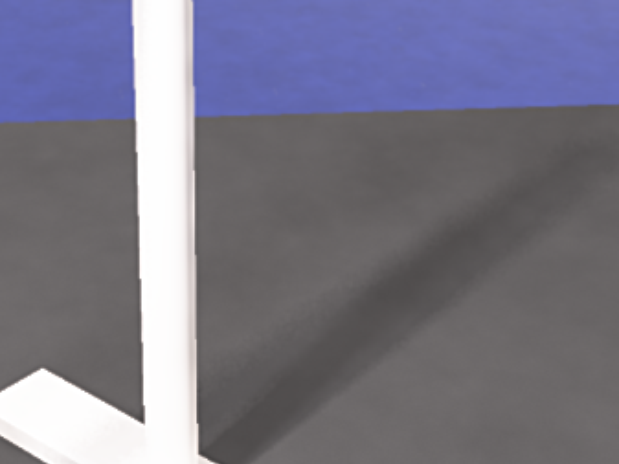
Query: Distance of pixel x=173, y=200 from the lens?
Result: around 19.7 in
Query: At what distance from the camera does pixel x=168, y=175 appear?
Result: around 19.5 in
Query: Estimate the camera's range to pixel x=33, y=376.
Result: around 24.0 in
